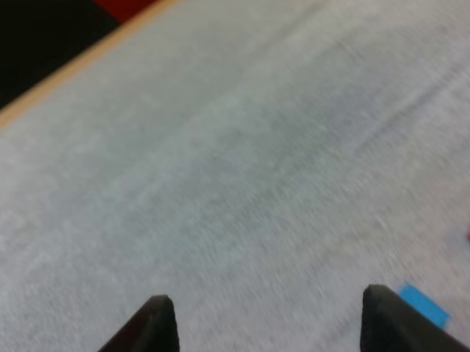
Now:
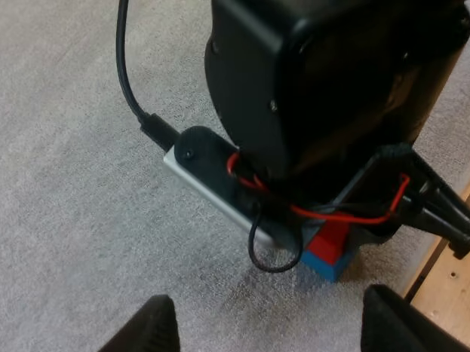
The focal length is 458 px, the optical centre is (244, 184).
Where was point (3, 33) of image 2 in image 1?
[110, 85]
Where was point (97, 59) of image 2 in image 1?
[192, 116]
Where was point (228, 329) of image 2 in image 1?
out of view
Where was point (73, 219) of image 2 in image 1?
[155, 267]
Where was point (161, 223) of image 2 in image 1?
[238, 281]
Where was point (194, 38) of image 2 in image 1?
[285, 102]
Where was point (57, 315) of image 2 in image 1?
out of view
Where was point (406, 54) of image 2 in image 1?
out of view
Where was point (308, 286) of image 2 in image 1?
out of view
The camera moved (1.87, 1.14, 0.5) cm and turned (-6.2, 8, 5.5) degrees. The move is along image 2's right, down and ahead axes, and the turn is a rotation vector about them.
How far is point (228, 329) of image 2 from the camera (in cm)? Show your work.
In image 1: out of view, so can't triangulate
Depth ≈ 38.3 cm
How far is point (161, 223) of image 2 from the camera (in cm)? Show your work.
In image 1: (238, 281)
Lens distortion: small
With the camera's turn undone = (238, 281) rotated by (6.2, -8, -5.5) degrees = (181, 234)
Parallax in x = 181 − 161 = 20 px
Pixels from centre = 181 − 244 = -63 px
Depth = (focal length × move right − pixels from centre × move ahead) / parallax = (458 × 1.87 − (-63) × 0.5) / 20 = (856.46 − (-31.5)) / 20 = 887.96 / 20 = 44.4 cm
